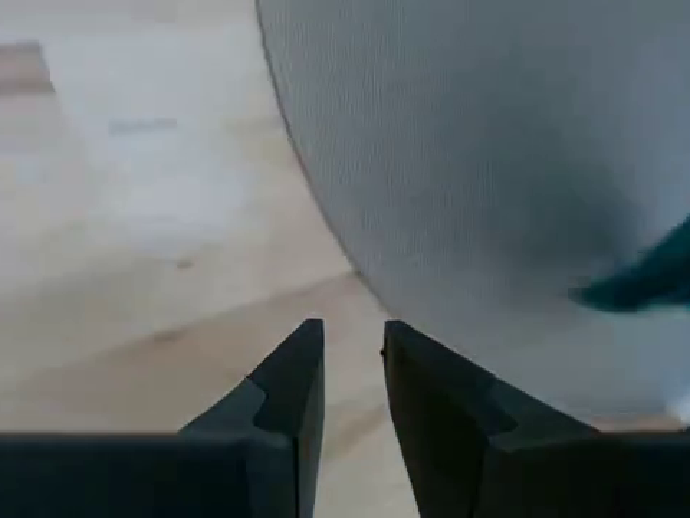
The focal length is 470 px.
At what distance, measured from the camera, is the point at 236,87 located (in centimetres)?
14.6

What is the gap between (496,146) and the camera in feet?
0.644

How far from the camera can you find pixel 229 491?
34mm

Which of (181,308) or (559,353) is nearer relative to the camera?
(181,308)

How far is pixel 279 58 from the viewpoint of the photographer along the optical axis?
0.153 m

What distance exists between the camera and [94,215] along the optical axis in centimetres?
12.7

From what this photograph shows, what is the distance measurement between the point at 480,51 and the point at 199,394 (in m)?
0.169

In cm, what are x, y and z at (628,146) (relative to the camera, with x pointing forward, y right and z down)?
(23.6, 13.9, -5.5)

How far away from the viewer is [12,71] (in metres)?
0.118

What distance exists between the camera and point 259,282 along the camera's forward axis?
0.490ft

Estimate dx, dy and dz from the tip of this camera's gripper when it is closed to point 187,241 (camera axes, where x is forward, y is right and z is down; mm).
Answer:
(29, -52, -26)

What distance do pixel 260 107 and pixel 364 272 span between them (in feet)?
0.217

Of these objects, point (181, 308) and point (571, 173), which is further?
point (571, 173)

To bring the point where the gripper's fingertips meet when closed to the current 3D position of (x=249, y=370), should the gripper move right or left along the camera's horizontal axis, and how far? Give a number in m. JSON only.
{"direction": "left", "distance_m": 0.035}

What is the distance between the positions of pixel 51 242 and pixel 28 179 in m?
0.018

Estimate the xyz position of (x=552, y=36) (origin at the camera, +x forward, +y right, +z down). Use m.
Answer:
(0.211, 0.092, -0.098)

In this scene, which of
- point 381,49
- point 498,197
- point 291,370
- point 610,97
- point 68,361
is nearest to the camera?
point 291,370

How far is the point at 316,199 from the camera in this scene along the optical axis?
15.9 centimetres

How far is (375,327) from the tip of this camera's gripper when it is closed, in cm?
6.1

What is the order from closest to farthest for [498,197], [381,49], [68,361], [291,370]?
[291,370] → [68,361] → [381,49] → [498,197]

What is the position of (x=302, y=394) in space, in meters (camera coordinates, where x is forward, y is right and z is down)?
(0.067, -0.006, 0.020)

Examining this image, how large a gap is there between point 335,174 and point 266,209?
0.092 feet

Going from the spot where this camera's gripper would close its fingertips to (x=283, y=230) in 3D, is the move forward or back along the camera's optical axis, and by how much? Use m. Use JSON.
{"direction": "forward", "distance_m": 0.044}

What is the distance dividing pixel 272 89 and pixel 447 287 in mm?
98

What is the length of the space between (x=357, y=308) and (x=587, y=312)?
12.2 centimetres

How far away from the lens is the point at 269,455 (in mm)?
34

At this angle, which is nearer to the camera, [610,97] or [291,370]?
[291,370]
